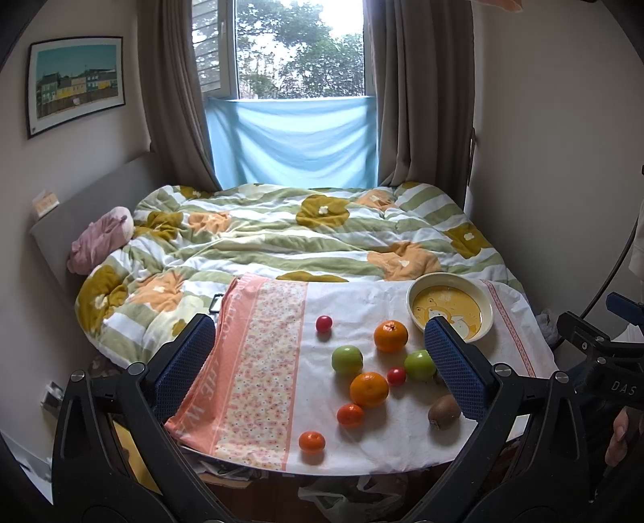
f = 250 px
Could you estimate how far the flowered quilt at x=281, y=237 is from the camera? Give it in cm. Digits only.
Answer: 102.2
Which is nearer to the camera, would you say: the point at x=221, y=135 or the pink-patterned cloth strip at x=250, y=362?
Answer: pink-patterned cloth strip at x=250, y=362
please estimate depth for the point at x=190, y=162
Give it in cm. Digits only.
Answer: 142.6
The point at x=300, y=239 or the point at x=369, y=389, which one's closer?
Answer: point at x=369, y=389
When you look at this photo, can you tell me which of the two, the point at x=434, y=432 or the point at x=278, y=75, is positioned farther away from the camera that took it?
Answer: point at x=278, y=75
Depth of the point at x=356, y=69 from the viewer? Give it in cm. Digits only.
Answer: 128.9
